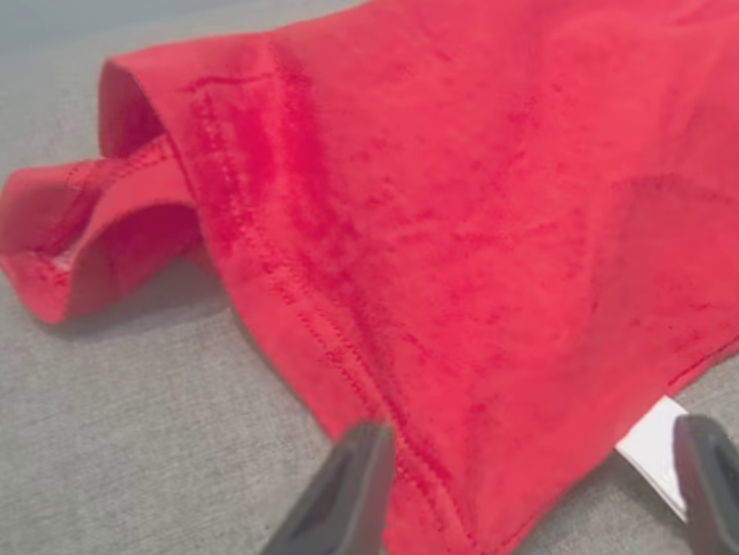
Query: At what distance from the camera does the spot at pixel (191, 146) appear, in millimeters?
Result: 194
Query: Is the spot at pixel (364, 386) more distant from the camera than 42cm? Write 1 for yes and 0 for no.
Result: 0
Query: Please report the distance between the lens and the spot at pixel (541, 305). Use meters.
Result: 0.163
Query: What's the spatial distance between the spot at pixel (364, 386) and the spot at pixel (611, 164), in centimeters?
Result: 8.3
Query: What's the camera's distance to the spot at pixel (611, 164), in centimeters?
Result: 17.6
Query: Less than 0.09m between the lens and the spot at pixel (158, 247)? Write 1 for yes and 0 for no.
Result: 0
